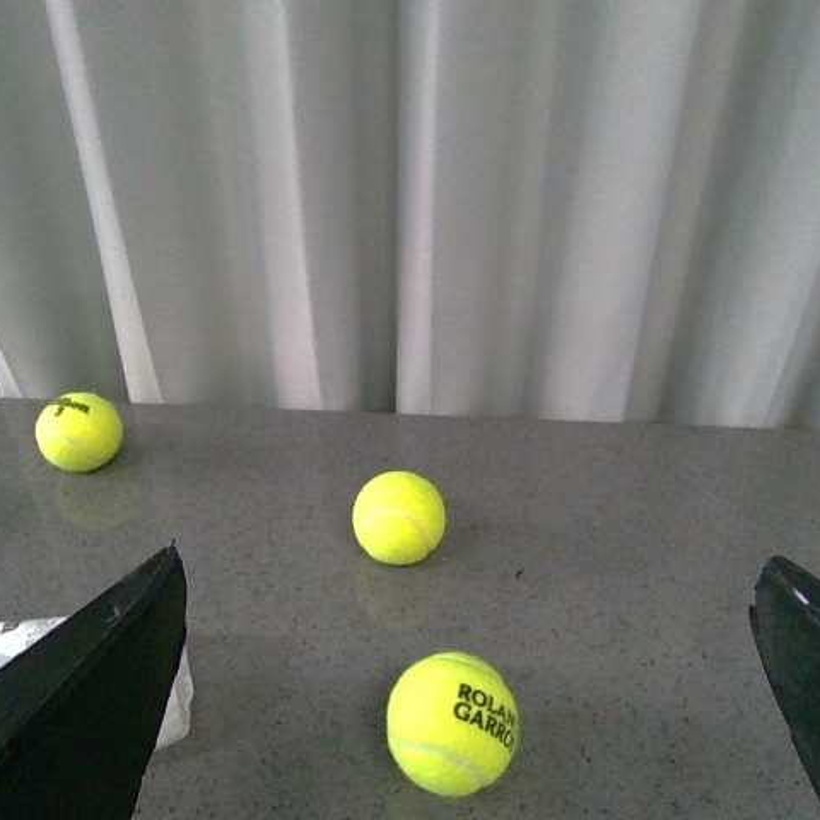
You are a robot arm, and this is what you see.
The real width of the ball at (453, 716) is roughly 6.6 centimeters.
